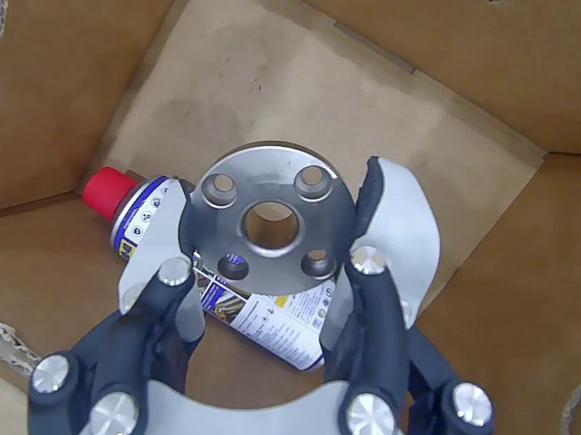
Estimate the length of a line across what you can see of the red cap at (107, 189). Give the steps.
True size ≈ 3.1 cm
Opposite edges: (93, 210), (120, 172)
Size in the image = √((120 - 93)² + (210 - 172)²) = 47 px
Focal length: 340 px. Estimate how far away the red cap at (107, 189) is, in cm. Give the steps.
Distance from the camera = focal length · true size / size in the image = 340 · 3.1 / 47 = 22.4 cm
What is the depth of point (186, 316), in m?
0.090
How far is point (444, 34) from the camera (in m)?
0.170
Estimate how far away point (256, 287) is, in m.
0.121
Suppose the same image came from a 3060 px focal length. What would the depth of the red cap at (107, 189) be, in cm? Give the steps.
Distance from the camera = focal length · true size / size in the image = 3060 · 3.1 / 47 = 201.8 cm
